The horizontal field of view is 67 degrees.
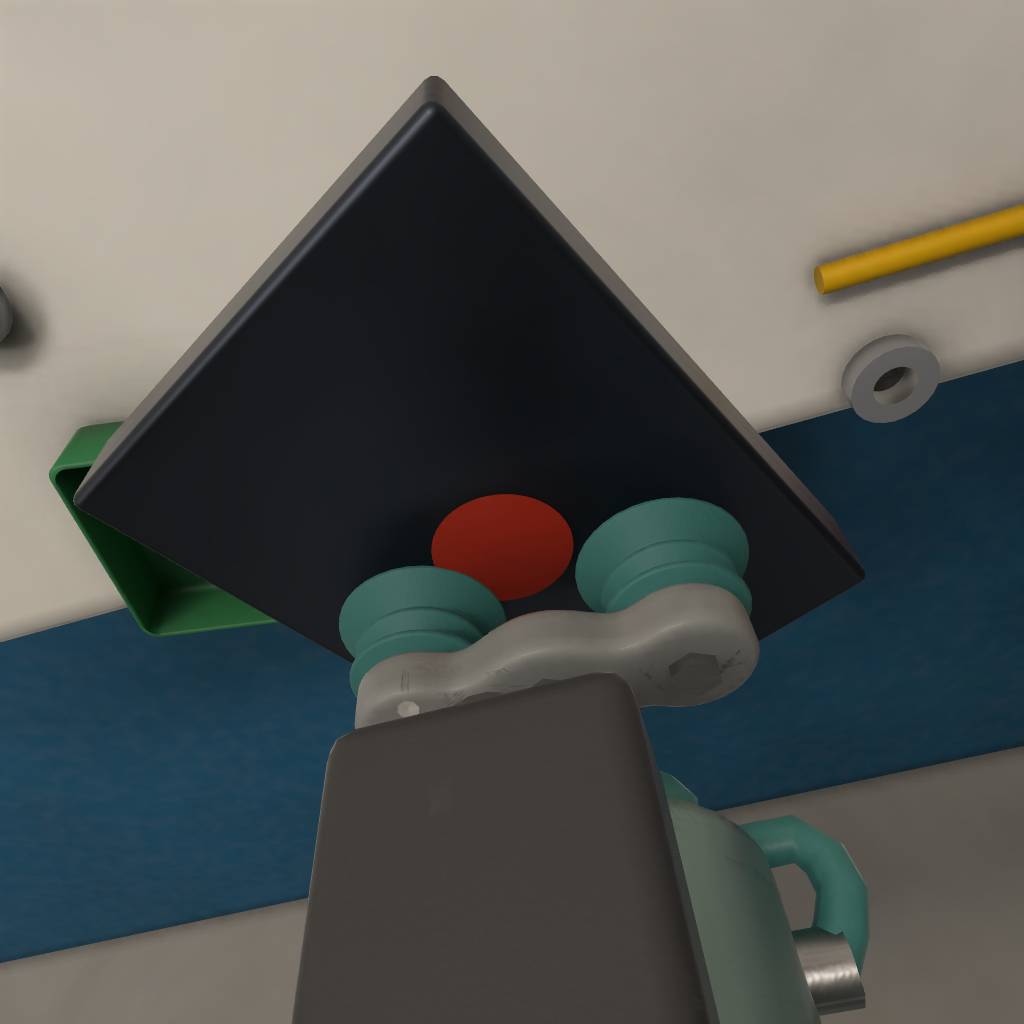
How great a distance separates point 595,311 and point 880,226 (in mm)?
263

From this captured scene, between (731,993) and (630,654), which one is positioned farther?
(630,654)

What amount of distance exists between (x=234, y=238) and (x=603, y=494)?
23.6 centimetres

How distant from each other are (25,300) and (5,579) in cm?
16.9

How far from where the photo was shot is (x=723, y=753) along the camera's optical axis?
1.89 m

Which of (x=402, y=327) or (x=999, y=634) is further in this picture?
(x=999, y=634)

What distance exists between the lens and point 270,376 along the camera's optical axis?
0.388ft

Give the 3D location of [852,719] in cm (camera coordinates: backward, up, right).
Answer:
(-182.9, -48.9, 80.2)

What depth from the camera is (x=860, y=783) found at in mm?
2000

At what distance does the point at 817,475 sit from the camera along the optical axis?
135.5 centimetres

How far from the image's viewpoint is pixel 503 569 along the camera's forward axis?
14.5cm

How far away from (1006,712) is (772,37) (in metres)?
2.02

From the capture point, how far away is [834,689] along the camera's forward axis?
175.0 centimetres

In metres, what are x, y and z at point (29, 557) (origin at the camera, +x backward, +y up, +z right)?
(-0.402, -0.024, -0.250)

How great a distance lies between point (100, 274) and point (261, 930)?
232.3 centimetres

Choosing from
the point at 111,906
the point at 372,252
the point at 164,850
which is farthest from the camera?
the point at 111,906

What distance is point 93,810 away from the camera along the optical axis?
186.4 cm

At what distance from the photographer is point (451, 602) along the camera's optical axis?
0.475ft

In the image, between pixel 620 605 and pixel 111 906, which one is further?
pixel 111 906

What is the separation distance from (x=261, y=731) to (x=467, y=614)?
172.0 centimetres

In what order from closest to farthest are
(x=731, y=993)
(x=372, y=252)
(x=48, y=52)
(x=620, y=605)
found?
(x=731, y=993)
(x=372, y=252)
(x=620, y=605)
(x=48, y=52)

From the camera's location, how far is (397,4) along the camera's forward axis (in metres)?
0.26

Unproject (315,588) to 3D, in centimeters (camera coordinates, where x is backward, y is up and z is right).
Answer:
(-14.7, -1.4, -3.7)
